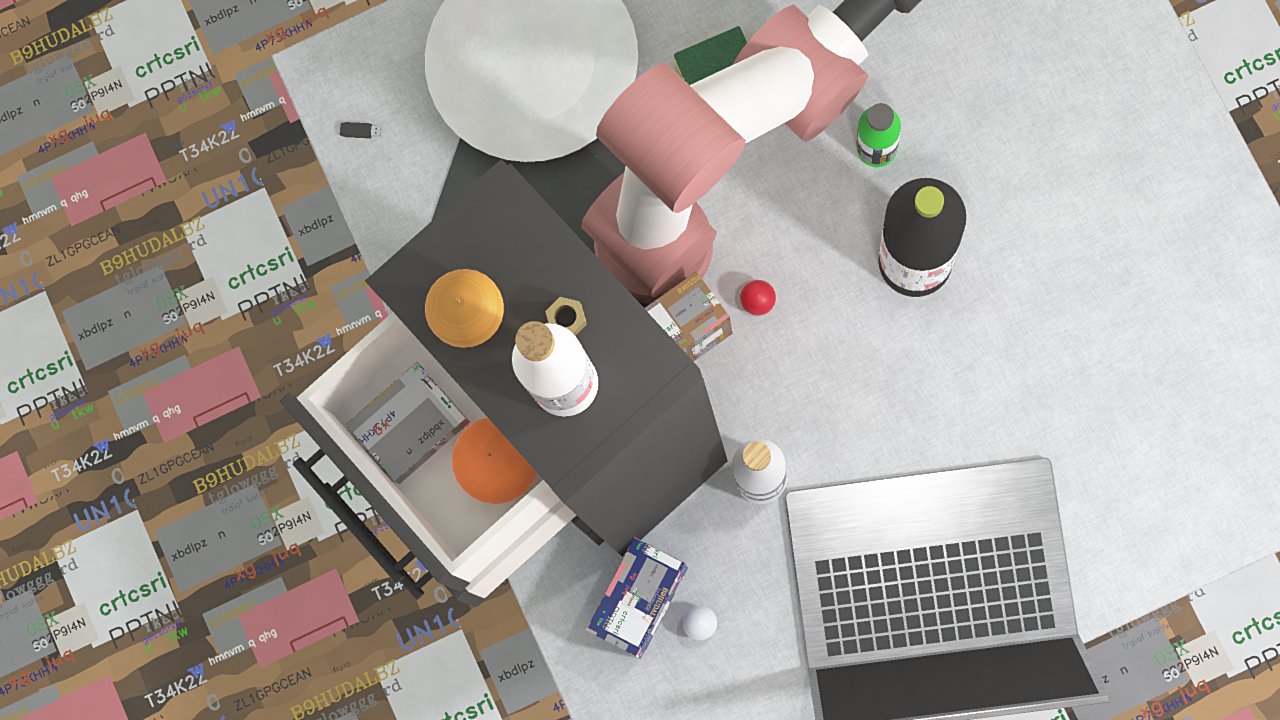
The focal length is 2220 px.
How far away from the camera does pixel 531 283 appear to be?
2.024 meters

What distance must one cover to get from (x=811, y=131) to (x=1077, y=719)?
109.0 centimetres

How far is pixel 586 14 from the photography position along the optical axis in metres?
2.721

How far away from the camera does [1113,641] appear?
125.84 inches

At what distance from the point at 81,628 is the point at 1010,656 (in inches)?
58.37

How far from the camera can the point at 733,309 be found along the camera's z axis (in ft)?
8.724

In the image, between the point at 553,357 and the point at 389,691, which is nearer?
the point at 553,357

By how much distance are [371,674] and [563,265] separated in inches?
54.97

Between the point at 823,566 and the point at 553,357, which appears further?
the point at 823,566

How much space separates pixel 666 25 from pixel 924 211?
527 mm

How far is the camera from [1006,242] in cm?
264.8

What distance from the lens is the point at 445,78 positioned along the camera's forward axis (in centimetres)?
271.4

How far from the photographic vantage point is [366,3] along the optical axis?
3.436 meters

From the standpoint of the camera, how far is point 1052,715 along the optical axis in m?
3.186

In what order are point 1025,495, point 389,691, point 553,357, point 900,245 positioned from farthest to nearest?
1. point 389,691
2. point 1025,495
3. point 900,245
4. point 553,357

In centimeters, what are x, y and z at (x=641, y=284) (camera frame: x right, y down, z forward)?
(0.2, -8.7, 256.4)

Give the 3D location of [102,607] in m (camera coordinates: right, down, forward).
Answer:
(-0.801, 0.369, 3.313)
